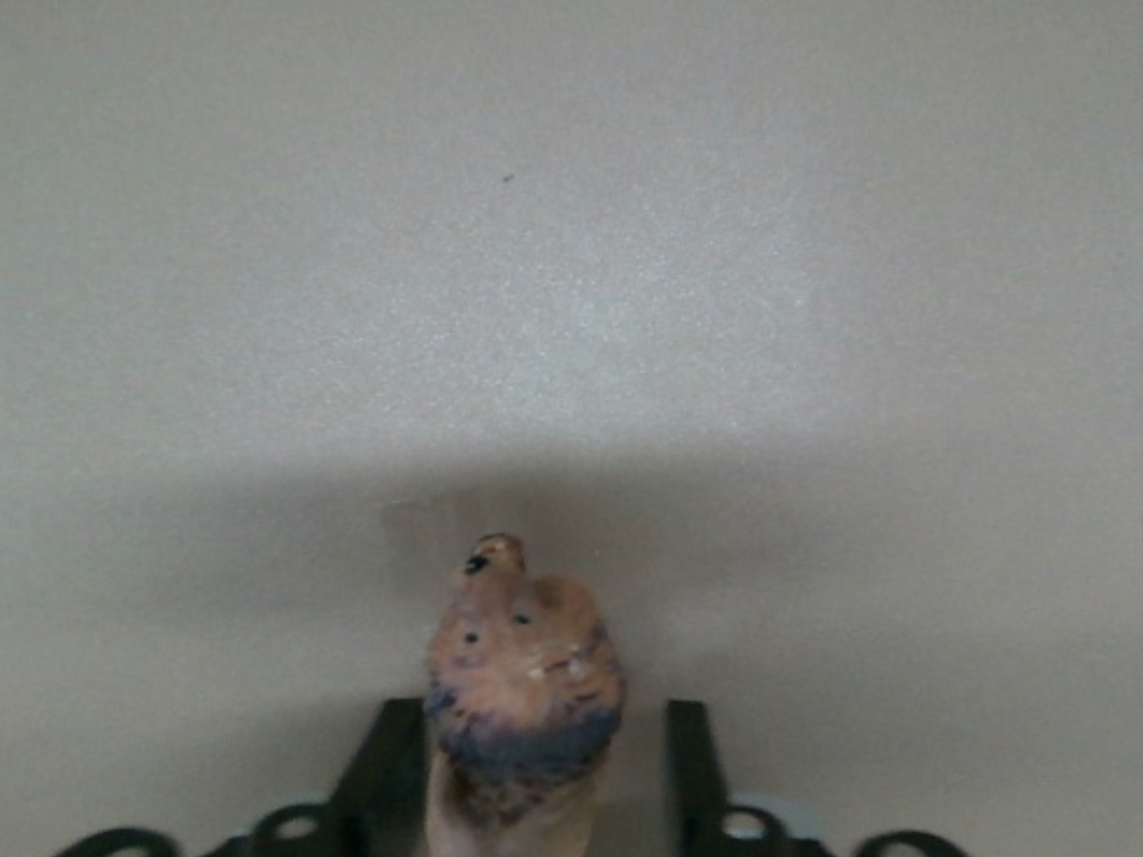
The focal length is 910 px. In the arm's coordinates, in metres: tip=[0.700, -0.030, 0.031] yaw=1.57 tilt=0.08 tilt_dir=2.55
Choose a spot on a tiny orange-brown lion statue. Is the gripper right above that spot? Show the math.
Tiny orange-brown lion statue: pixel (520, 739)
Spot straight below the gripper: (541, 751)
Error right in the picture ~ -0.003 m
Error up in the picture ~ 0.012 m
Picture right, in the arm's axes = (cos(yaw), sin(yaw)) = (cos(1.57), sin(1.57)) = (0.001, 1.000)
Picture up, in the arm's axes = (-sin(yaw), cos(yaw)) = (-1.000, 0.001)
Move = error right * picture right + error up * picture up = -0.003 * (0.001, 1.000) + 0.012 * (-1.000, 0.001) = (-0.012, -0.003) m
New position = tip + move = (0.700, -0.030) + (-0.012, -0.003) = (0.688, -0.033) m
Distance to move = sqrt((-0.012)**2 + (-0.003)**2) = 0.012 m
Lined up (within 0.02 m)? 0.012 < 0.02, so yes
